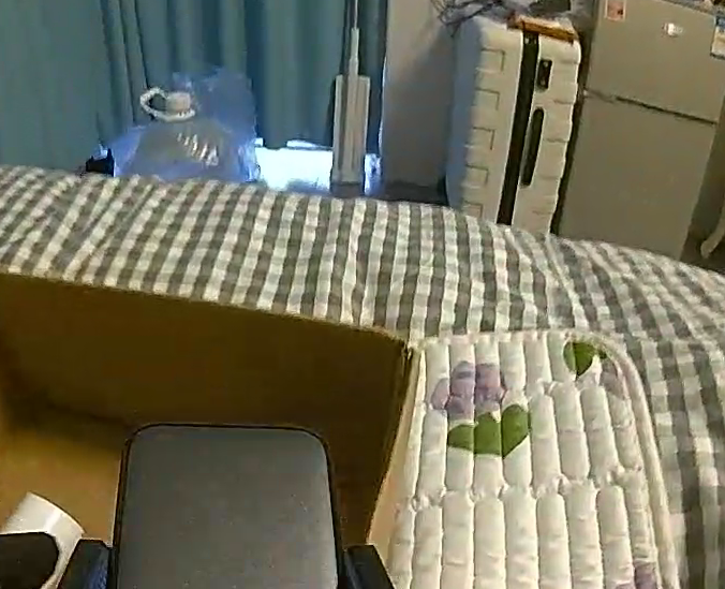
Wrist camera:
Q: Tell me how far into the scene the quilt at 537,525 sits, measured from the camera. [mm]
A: It's about 281 millimetres away.
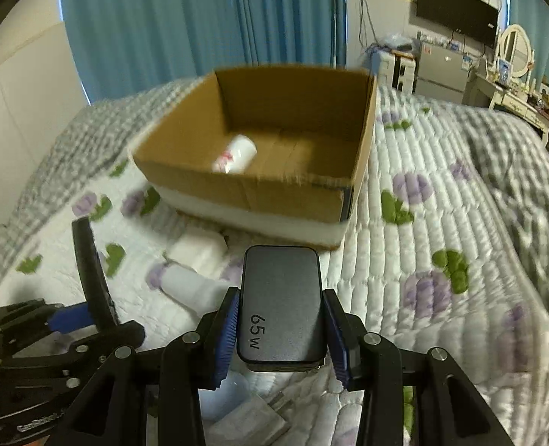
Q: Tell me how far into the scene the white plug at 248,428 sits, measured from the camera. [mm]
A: It's about 111 millimetres away.
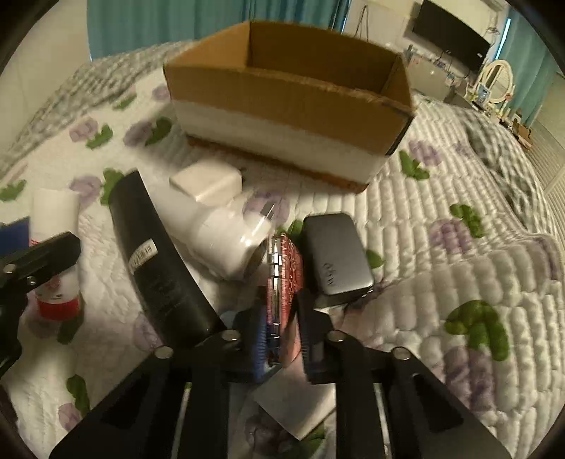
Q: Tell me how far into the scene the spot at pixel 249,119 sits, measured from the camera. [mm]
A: It's about 158 millimetres away.
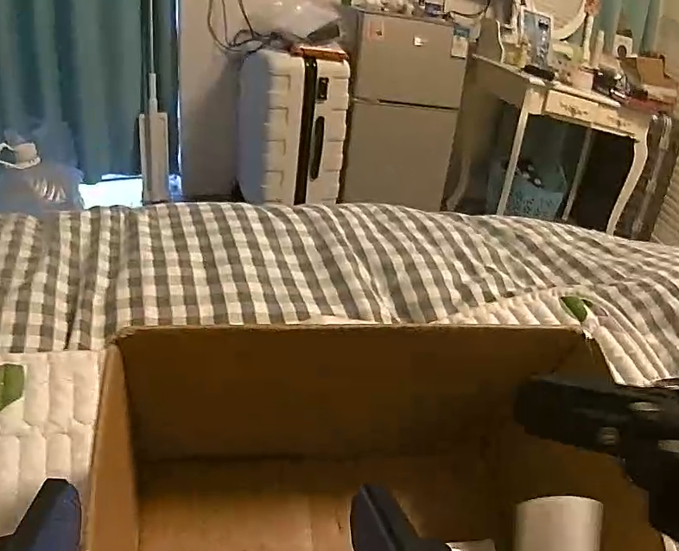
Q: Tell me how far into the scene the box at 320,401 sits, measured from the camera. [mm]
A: It's about 237 millimetres away.
